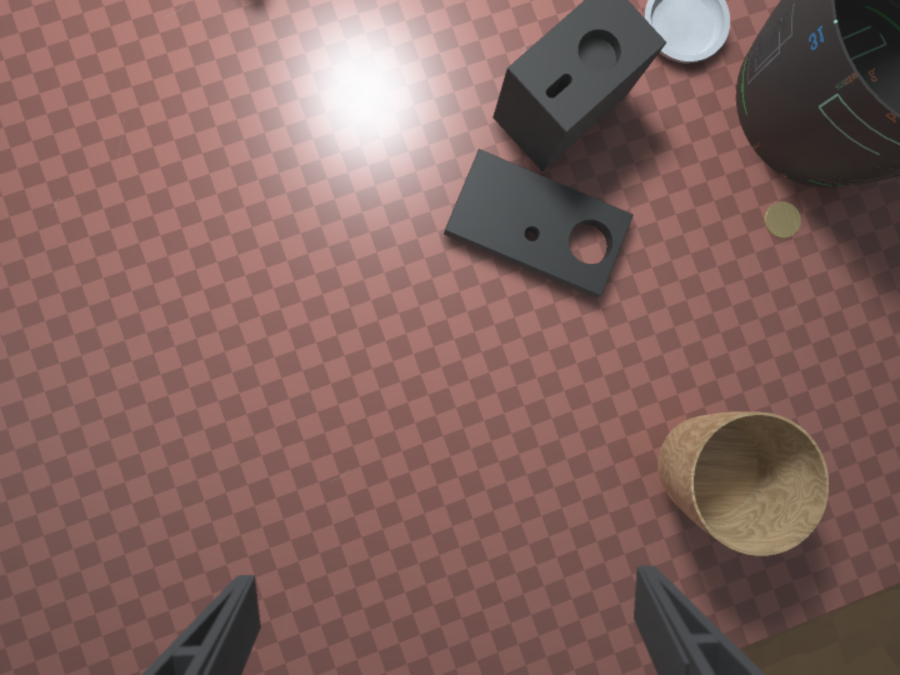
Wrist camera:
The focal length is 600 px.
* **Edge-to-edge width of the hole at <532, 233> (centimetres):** 1
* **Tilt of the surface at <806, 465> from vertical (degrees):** 4
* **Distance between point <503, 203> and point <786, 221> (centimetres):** 20
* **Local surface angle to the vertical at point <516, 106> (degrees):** 0
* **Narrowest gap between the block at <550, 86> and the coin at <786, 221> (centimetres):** 12
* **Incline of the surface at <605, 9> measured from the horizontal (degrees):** 0
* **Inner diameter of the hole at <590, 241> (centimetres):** 3
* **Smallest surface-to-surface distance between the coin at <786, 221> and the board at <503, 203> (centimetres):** 10
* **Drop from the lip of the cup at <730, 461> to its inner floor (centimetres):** 6
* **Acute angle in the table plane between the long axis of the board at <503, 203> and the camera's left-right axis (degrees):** 23
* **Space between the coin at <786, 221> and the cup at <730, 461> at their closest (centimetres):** 13
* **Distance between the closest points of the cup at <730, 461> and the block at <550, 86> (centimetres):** 18
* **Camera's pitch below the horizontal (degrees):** 86
